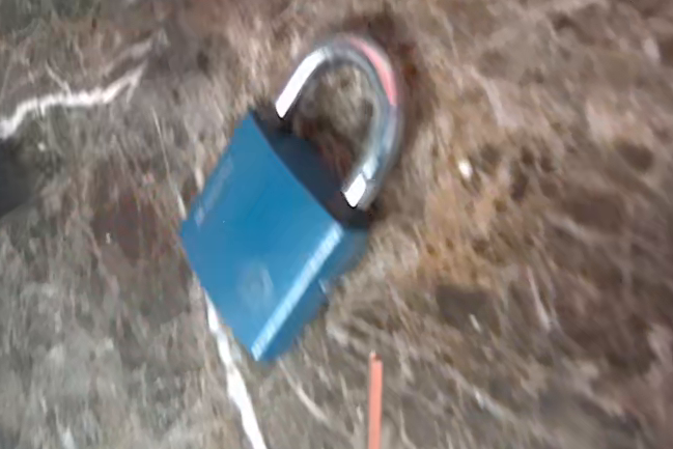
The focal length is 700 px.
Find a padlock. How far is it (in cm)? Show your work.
Pixel: (274, 229)
Opposite edges: (224, 322), (380, 48)
Span in pixels = √((380 - 224)² + (322 - 48)²) = 315 px
Real span ≈ 7.1 cm
Distance = focal length · real span / span in pixels = 700 · 7.1 / 315 = 15.8 cm
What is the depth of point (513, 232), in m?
0.139
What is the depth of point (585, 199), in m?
0.130
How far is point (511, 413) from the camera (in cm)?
13.4
